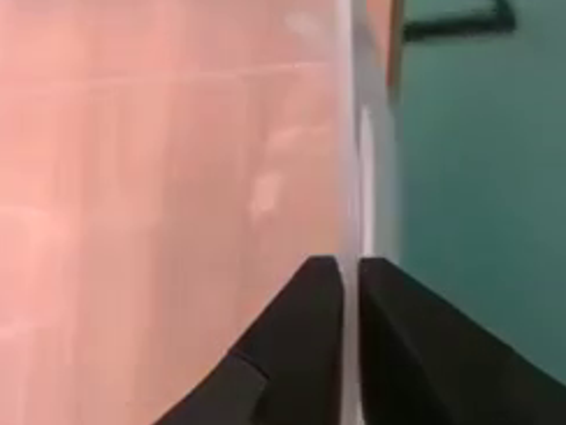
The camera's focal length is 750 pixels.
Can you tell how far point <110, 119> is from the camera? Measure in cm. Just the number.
19.1
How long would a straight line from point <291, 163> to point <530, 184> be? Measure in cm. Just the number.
19.7
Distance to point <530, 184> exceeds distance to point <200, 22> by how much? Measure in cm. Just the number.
15.8
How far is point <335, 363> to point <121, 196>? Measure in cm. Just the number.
12.4
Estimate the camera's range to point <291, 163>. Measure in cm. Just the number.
17.5
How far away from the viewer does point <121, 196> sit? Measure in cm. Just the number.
18.9
